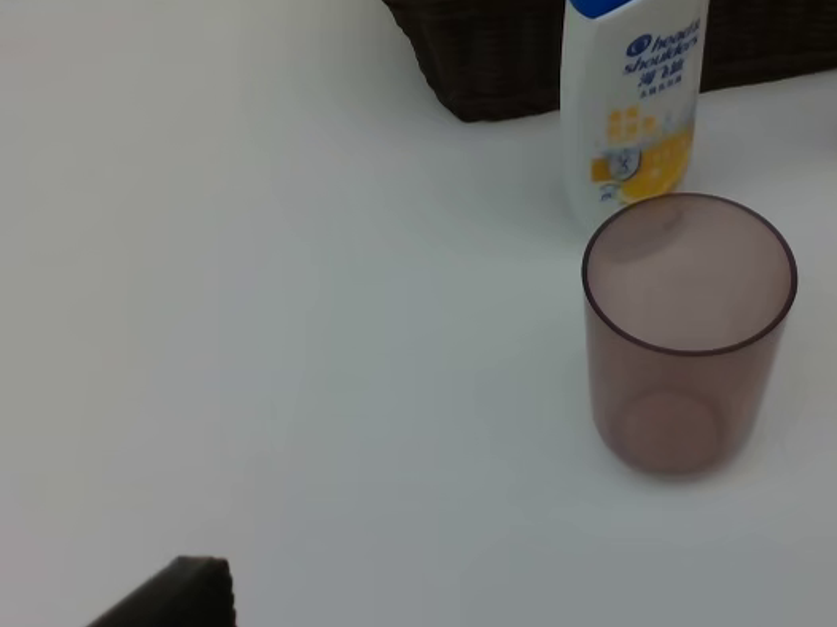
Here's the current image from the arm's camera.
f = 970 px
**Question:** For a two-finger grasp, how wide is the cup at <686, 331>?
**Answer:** 0.067 metres

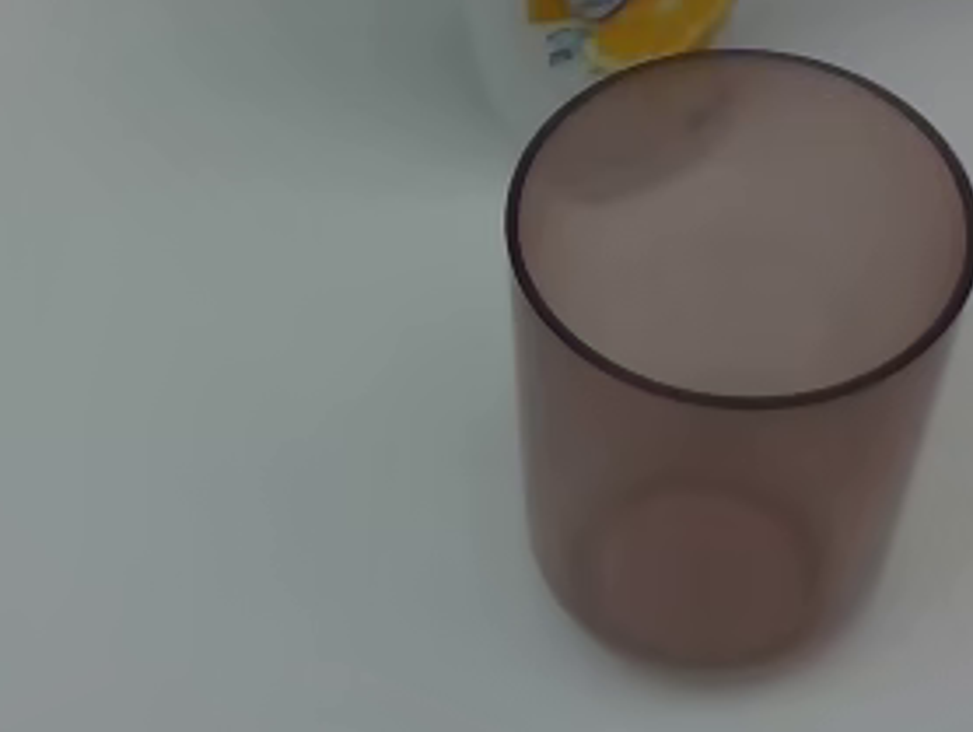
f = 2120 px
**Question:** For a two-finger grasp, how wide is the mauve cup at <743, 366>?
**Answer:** 0.065 metres

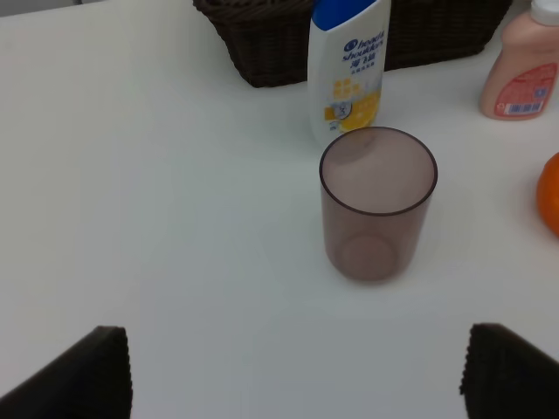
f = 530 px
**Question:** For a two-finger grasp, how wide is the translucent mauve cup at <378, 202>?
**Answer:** 0.067 metres

